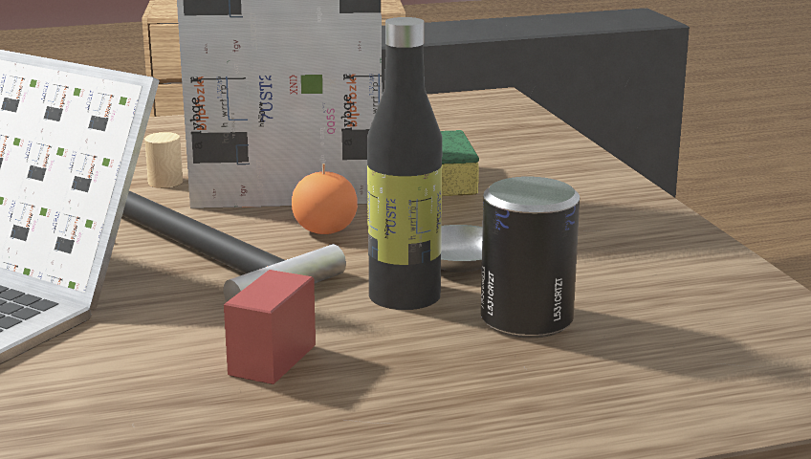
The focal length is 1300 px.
Prompt: The cylinder at pixel (x=164, y=160) is how far from the can at pixel (x=529, y=256)? Tell me briefly.
Response: The can at pixel (x=529, y=256) and the cylinder at pixel (x=164, y=160) are 49.0 centimetres apart.

Prompt: Say the depth of the can at pixel (x=529, y=256). Tell me briefly.
Response: The can at pixel (x=529, y=256) has a depth from the camera of 97.8 centimetres.

Prompt: What depth would a depth sensor at the camera report for the spot at pixel (x=405, y=172)? Tell me briefly.
Response: The estimated depth of the spot at pixel (x=405, y=172) from the camera is 101.2 centimetres.

Prompt: the depth at the cylinder at pixel (x=164, y=160)? Tell me briefly.
Response: From the lens, the cylinder at pixel (x=164, y=160) is about 131.9 centimetres away.

Prompt: Between the spot at pixel (x=344, y=168) and the hammer at pixel (x=230, y=247), what's the distance? Tell me briefly.
Response: Going straight from the spot at pixel (x=344, y=168) to the hammer at pixel (x=230, y=247) covers 19.1 centimetres.

Prompt: Estimate the camera's range to the hammer at pixel (x=230, y=247). Tell me briefly.
Response: The camera sees the hammer at pixel (x=230, y=247) at a depth of 112.1 centimetres.

Prompt: Quick one: depth of the bottle at pixel (x=405, y=179)? Tell me briefly.
Response: The bottle at pixel (x=405, y=179) lies at roughly 101.4 centimetres from the camera.

